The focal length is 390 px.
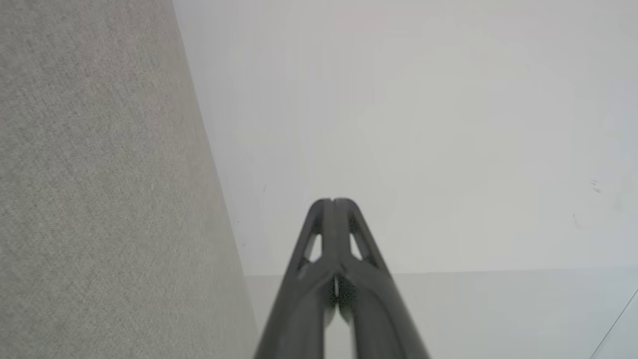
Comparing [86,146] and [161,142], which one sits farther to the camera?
[161,142]

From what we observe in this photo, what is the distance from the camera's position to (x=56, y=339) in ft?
0.637

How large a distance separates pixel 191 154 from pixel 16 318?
210mm

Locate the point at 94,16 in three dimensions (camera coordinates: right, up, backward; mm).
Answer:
(-135, 98, -225)

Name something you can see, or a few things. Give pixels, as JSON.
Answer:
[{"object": "pale wall", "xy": [462, 75]}]

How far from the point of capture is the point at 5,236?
0.165 metres

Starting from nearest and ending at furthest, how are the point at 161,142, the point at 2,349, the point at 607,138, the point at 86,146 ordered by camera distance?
the point at 2,349 < the point at 86,146 < the point at 161,142 < the point at 607,138

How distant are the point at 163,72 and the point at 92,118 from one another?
0.108 meters

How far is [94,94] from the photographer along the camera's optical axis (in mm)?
223

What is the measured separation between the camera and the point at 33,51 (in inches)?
7.00

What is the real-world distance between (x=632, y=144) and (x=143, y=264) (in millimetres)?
660

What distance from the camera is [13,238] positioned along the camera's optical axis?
0.170 m

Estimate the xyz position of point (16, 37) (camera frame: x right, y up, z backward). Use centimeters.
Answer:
(-13.6, 6.4, -16.8)

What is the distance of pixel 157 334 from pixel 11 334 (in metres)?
0.131

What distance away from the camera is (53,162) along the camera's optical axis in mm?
191

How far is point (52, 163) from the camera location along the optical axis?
190 millimetres

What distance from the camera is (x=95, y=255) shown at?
0.222 m

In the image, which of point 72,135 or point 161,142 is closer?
point 72,135
